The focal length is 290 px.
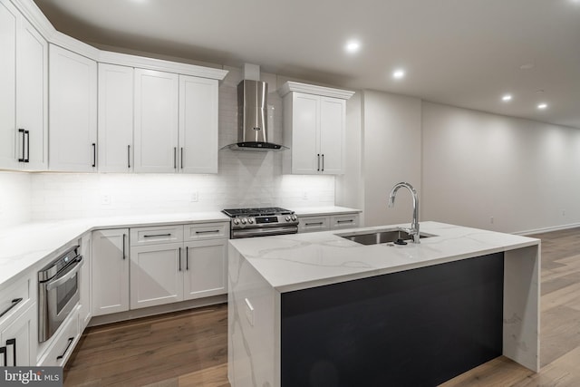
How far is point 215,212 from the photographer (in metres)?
3.54

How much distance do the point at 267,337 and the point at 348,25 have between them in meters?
2.70

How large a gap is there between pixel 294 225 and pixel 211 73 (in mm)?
1952

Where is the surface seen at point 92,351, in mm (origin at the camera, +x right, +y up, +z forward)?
(-1569, -1255, 2303)

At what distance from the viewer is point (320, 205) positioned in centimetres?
433

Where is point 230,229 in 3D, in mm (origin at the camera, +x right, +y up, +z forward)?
(-638, -390, 3109)

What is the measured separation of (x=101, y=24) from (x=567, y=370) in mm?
4723

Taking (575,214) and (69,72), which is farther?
(575,214)

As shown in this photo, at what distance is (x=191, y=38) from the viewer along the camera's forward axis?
2.95m

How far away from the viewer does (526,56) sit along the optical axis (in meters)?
3.36

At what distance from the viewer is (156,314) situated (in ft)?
9.64

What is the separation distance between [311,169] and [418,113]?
2.46 m

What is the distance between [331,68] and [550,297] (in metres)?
3.71

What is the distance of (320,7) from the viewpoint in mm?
2426

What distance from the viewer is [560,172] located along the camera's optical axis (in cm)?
749

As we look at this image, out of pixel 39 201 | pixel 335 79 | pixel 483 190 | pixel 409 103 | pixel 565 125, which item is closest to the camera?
pixel 39 201

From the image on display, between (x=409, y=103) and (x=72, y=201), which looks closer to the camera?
(x=72, y=201)

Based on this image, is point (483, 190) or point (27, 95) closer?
point (27, 95)

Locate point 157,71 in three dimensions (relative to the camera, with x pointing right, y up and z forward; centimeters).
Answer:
(-138, 127, 300)

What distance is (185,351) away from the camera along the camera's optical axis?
91.1 inches

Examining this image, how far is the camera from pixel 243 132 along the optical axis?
137 inches

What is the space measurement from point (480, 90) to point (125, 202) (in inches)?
210

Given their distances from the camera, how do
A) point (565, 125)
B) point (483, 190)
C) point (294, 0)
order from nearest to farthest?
point (294, 0), point (483, 190), point (565, 125)
